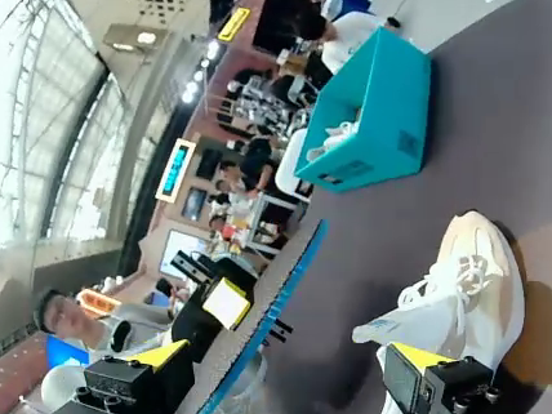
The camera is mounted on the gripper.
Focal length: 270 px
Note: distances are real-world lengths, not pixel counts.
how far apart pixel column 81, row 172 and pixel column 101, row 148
roughly 0.70 m
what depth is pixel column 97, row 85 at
roughly 5.01 m
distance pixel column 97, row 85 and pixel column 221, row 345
roughly 7.15 m
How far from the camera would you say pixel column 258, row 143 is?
roughly 3.56 m
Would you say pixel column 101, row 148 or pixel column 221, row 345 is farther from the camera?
pixel column 101, row 148
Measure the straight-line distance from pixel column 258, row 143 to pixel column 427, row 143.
roughly 3.25 m
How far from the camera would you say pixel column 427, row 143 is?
roughly 0.44 m
